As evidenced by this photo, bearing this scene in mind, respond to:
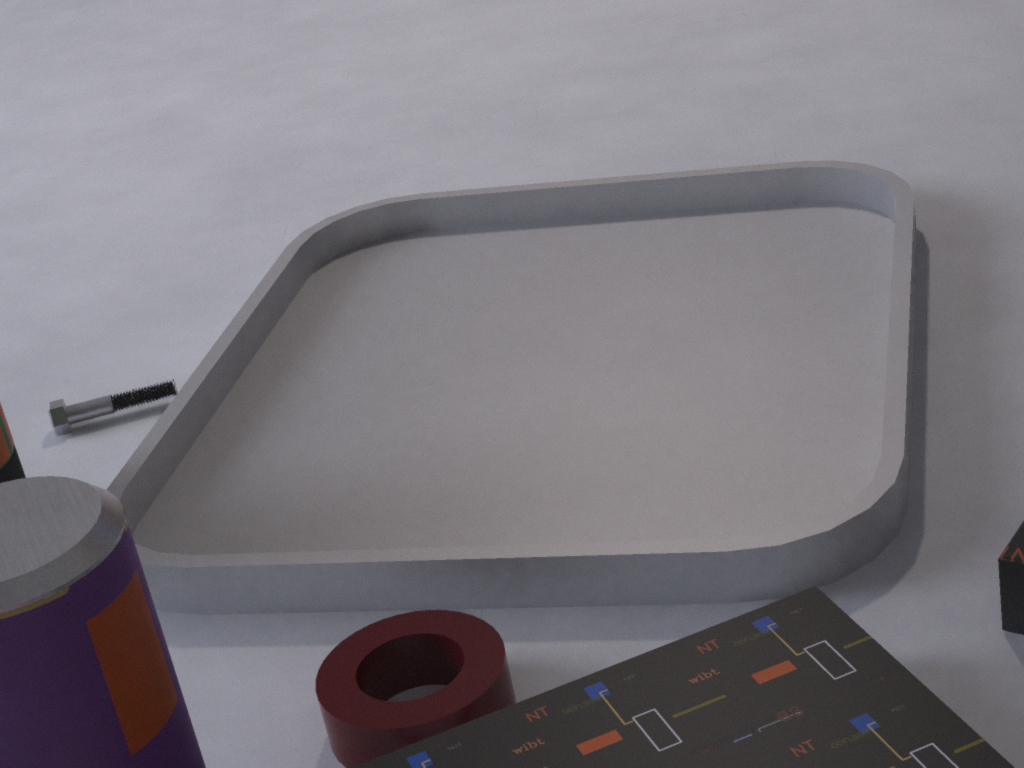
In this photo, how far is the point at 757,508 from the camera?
596 mm

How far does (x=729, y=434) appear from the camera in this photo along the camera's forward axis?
64.1cm

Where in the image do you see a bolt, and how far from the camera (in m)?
(105,405), 0.739 m

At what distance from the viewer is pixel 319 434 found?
695mm

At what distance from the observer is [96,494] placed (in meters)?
0.403

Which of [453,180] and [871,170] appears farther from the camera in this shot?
[453,180]

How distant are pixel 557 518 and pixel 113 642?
0.793 feet

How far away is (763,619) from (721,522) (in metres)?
0.090

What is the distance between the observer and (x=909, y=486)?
1.959ft

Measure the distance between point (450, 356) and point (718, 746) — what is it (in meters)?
0.304

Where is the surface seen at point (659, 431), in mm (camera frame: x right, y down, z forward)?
(53, 17, 652)

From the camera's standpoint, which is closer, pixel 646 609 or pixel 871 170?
pixel 646 609

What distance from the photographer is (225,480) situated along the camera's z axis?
0.675 m

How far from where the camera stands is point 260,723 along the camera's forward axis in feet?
1.784

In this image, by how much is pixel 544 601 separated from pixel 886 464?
0.383 ft

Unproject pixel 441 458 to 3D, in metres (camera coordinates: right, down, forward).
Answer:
(-0.026, 0.027, 0.662)

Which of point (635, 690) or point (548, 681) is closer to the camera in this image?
point (635, 690)

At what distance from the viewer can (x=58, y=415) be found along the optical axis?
2.409ft
